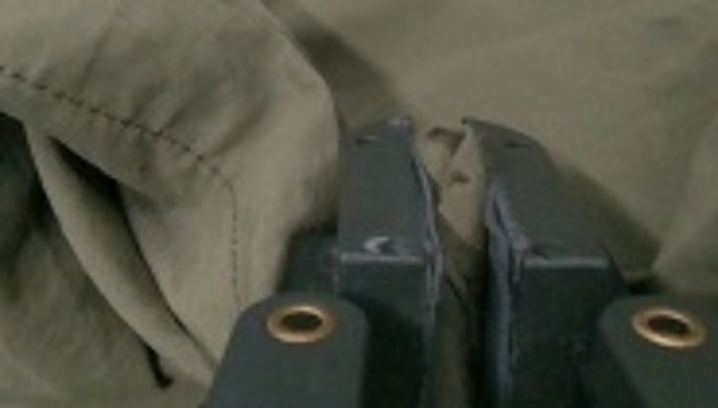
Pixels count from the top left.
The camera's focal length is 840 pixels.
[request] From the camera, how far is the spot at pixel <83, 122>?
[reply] 0.110 meters
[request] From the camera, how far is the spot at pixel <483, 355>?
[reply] 0.090 meters
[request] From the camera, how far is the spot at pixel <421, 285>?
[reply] 0.079 meters
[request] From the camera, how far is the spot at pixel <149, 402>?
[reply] 0.142 meters
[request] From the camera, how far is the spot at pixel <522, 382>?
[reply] 0.082 meters
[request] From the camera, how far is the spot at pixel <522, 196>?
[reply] 0.091 meters
